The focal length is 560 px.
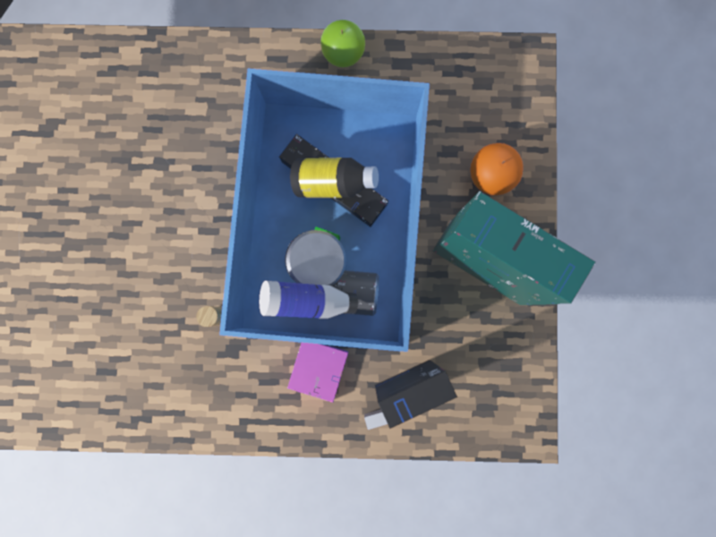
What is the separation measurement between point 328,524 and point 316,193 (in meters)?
1.081

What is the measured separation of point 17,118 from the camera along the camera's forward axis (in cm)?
91.7

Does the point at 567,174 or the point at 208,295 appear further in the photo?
the point at 567,174

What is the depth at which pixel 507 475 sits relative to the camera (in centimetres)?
153.6

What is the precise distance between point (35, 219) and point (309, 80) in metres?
0.502

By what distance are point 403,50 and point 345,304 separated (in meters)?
0.445

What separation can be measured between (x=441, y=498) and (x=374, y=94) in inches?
45.28

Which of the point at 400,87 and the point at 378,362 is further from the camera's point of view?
the point at 378,362

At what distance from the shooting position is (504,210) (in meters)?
0.679

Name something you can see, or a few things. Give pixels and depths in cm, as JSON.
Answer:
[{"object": "box", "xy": [318, 370], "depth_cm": 85.5}, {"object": "can", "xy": [315, 259], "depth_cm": 78.6}, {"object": "bottle", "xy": [331, 177], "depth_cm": 79.2}]

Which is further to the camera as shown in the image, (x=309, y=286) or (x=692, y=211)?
(x=692, y=211)

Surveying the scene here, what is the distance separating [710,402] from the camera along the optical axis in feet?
5.073

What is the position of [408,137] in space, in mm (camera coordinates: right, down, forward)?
(82, -213, 907)

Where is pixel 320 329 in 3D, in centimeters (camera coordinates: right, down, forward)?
(-5.9, 9.7, 88.5)

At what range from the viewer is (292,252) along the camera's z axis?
2.556 ft

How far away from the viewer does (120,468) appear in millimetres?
1545

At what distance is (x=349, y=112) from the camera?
911 millimetres

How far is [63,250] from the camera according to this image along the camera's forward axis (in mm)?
900
